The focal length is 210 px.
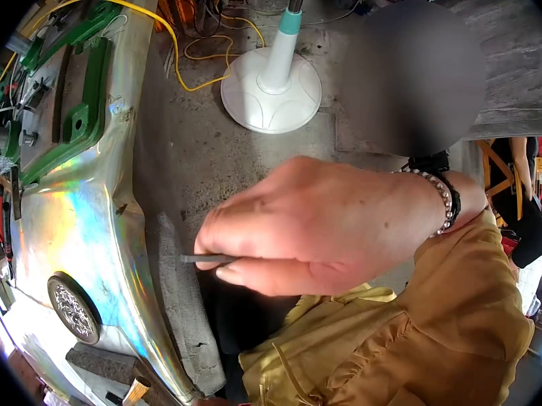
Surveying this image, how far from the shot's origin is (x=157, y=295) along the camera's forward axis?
0.23 metres

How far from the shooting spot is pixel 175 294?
9.89 inches

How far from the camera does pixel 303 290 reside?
89 millimetres

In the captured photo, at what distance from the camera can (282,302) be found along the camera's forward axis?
0.31 m

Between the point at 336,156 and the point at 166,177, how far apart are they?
2.080 feet

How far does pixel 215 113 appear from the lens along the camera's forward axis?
68.1cm

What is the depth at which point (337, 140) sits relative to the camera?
0.75 m

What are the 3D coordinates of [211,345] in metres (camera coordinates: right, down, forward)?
(-0.102, 0.234, 0.274)

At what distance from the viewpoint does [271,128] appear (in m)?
0.68

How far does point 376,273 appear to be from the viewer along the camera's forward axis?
0.09 m

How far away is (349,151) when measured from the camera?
30.10 inches

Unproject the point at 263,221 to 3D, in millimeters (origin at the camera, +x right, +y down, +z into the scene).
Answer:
(-3, 7, 75)

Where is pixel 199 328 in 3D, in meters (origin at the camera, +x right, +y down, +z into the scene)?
(-0.113, 0.192, 0.265)

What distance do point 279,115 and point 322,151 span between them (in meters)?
0.22
